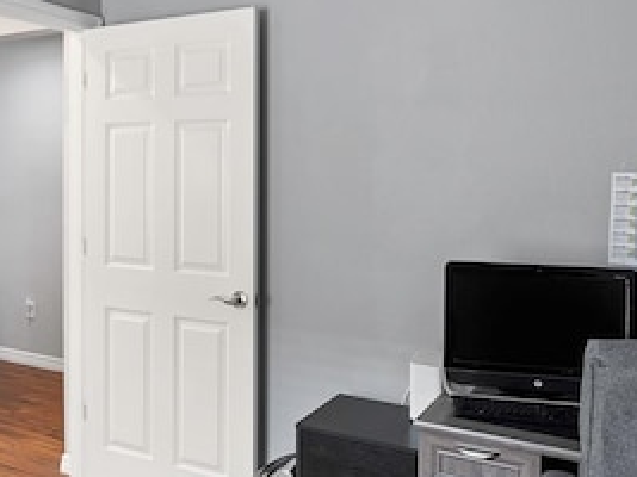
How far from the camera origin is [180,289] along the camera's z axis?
3.07 metres

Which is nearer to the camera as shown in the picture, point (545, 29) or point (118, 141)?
point (545, 29)

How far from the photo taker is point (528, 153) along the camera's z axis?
8.89ft

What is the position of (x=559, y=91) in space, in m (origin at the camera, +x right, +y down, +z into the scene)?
(0.79, -0.50, 2.66)

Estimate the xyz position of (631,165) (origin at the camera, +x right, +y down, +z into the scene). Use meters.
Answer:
(0.97, -0.24, 2.59)

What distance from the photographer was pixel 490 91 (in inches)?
108

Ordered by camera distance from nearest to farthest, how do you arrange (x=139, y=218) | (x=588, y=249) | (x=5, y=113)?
(x=588, y=249) → (x=139, y=218) → (x=5, y=113)

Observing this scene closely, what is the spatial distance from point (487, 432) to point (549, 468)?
0.69 ft

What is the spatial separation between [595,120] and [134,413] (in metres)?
2.16

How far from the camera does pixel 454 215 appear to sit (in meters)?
2.81

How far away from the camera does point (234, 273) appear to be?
2.98 m

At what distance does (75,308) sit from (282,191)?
1.16 m

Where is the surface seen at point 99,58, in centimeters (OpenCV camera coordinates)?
(-100, -82, 315)

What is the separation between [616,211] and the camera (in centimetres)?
259

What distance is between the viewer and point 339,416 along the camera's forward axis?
2.70m

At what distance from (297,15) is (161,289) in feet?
4.21

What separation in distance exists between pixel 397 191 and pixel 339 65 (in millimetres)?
547

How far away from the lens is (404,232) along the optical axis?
2.87m

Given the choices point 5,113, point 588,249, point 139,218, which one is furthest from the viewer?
point 5,113

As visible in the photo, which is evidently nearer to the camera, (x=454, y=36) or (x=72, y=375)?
(x=454, y=36)

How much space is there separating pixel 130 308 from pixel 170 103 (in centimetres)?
92

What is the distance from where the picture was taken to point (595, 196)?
2637 mm

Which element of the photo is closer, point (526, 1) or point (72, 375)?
point (526, 1)
